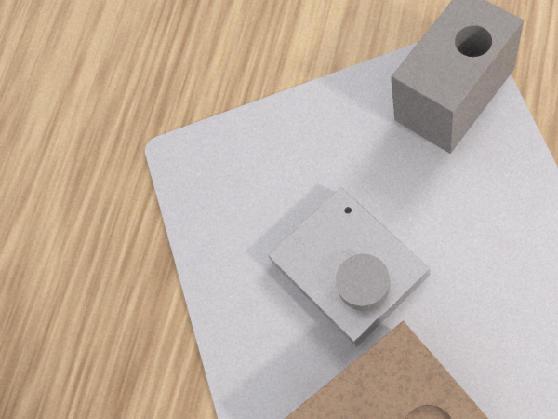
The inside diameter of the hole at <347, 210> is 0.5 cm.
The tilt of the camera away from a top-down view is 25°.
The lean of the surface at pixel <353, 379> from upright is 90°.
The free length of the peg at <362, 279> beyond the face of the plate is 1.3 cm.
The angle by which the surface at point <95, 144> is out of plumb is 90°.
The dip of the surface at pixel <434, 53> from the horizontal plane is 0°.
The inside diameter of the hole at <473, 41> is 2.5 cm.
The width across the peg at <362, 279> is 3.6 cm.
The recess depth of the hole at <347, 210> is 0.8 cm.
